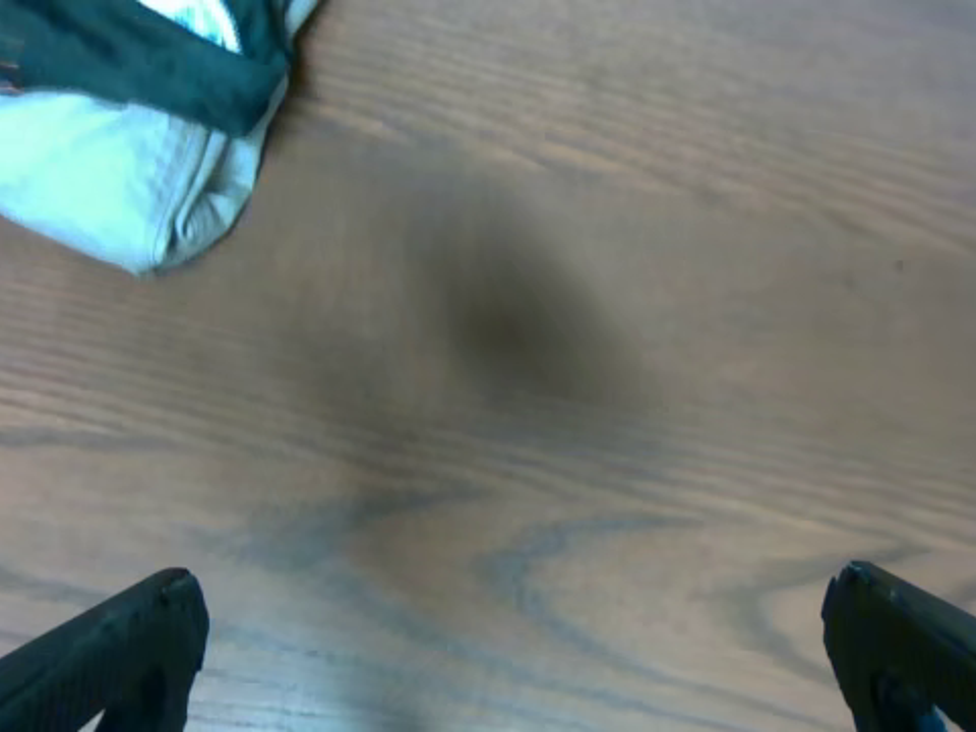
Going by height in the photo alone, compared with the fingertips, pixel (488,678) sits lower.
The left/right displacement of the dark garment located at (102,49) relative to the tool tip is 6.7 inches left.
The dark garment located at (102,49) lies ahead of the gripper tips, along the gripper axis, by 8.9 inches.
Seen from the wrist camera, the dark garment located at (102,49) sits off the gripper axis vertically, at 2.8 inches up.
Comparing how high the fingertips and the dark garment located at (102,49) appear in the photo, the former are lower.
